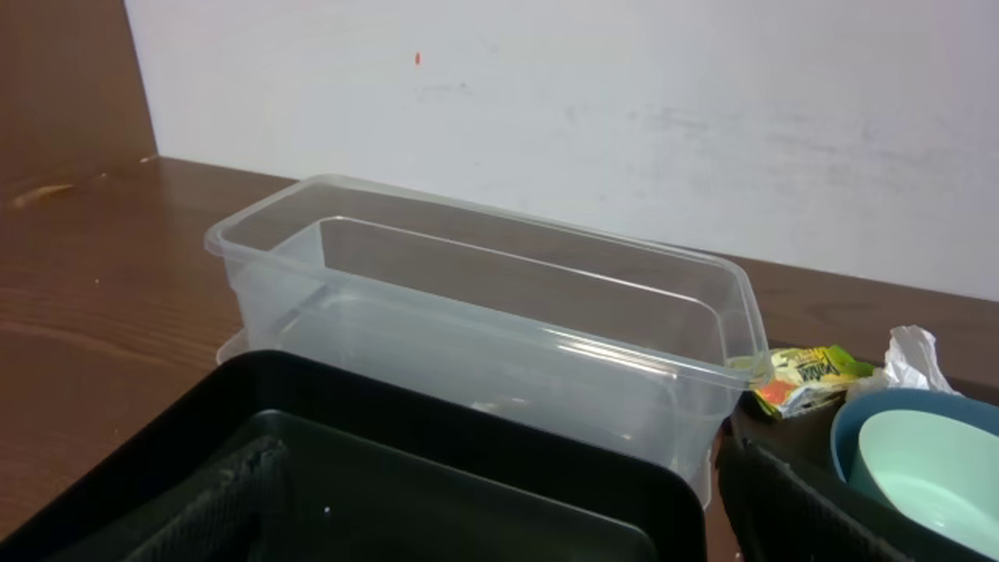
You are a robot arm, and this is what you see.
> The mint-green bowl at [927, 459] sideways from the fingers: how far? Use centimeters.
right: 25.8 centimeters
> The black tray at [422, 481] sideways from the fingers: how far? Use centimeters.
left: 4.5 centimeters
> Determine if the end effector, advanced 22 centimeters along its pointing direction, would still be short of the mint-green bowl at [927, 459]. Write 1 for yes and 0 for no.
0
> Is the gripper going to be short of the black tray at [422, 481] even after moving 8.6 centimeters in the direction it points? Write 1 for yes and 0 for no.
1
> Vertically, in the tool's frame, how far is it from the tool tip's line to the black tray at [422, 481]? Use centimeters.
down: 15.3 centimeters
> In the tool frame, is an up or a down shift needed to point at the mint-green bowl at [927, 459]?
down
